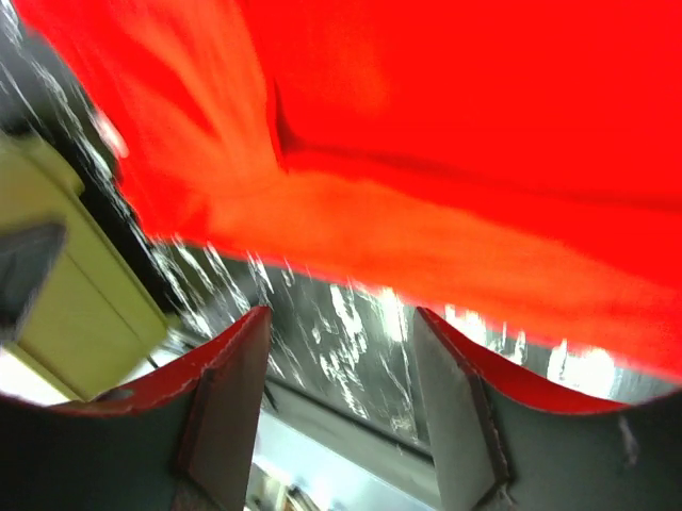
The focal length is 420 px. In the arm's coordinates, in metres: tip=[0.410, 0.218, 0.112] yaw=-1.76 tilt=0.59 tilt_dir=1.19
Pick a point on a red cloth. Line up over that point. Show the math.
Red cloth: pixel (476, 154)
Where the gripper would land: (452, 181)
Gap right in the image ≈ 0.009 m
Gap up in the image ≈ 0.018 m
Image right, in the arm's axes = (cos(yaw), sin(yaw)) = (cos(-1.76), sin(-1.76)) = (-0.188, -0.982)
Image up, in the arm's axes = (-sin(yaw), cos(yaw)) = (0.982, -0.188)
Move = gap right * image right + gap up * image up = 0.009 * (-0.188, -0.982) + 0.018 * (0.982, -0.188) = (0.016, -0.012) m
Target = tip + move = (0.410, 0.218) + (0.016, -0.012) = (0.426, 0.206) m
Distance to move = sqrt(0.016^2 + (-0.012)^2) = 0.02000 m
Lined up to begin with (within 0.02 m)? 0.02000 >= 0.02, so no
